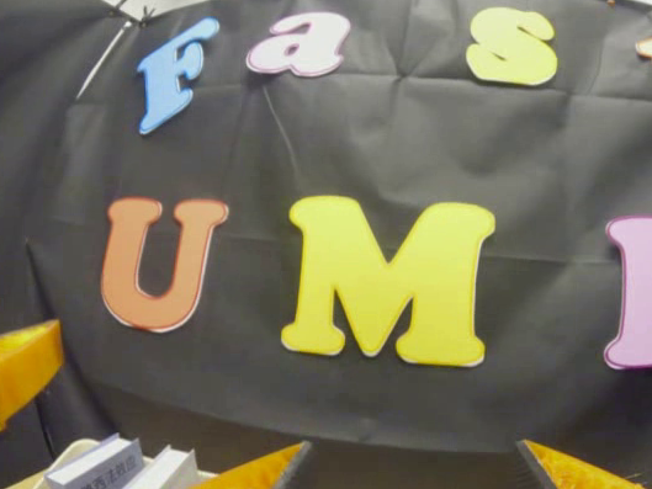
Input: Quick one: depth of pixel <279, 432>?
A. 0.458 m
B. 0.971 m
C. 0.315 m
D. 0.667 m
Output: D. 0.667 m
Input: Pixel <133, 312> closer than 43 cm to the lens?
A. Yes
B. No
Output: B. No
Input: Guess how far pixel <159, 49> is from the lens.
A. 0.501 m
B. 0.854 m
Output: B. 0.854 m
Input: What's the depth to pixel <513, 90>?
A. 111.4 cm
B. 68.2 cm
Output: B. 68.2 cm
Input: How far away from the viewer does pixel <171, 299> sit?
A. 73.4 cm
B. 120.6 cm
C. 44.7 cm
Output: A. 73.4 cm
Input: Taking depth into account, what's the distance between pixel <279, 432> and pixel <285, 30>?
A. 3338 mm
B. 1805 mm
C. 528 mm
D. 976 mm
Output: D. 976 mm
